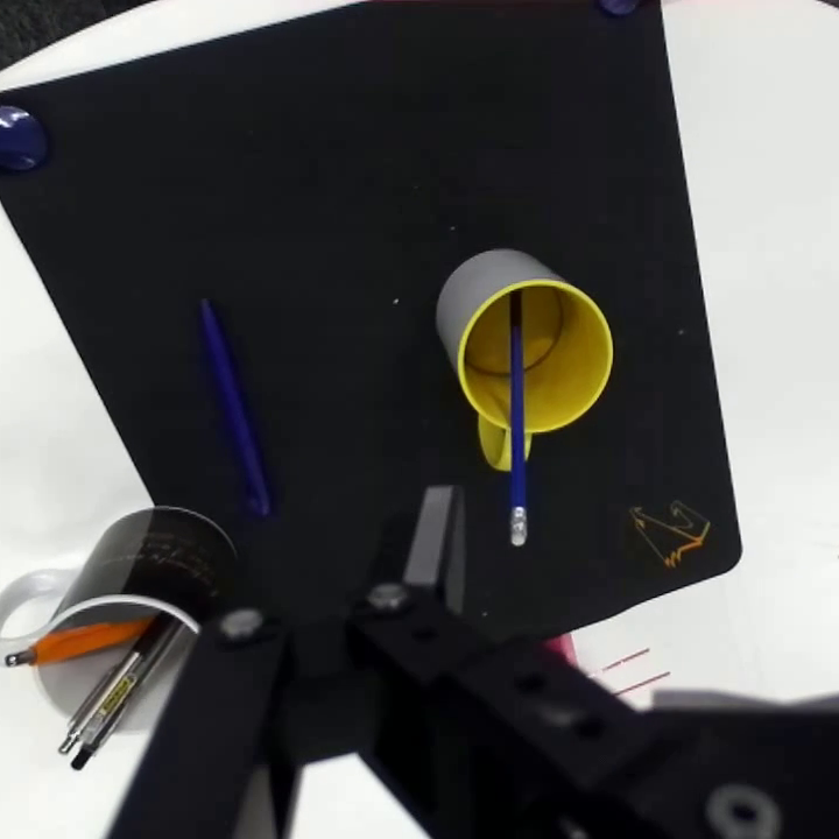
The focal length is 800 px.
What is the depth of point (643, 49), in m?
0.457
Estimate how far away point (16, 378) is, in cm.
44.9
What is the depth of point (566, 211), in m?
0.480
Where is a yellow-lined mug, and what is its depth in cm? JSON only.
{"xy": [565, 330], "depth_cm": 48.3}
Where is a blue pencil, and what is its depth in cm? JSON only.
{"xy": [514, 368], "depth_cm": 43.2}
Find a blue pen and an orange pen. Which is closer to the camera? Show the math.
Blue pen: at (224, 371), depth ≈ 46.4 cm
Orange pen: at (63, 644), depth ≈ 40.5 cm
Comparison: 40.5 < 46.4
Answer: orange pen
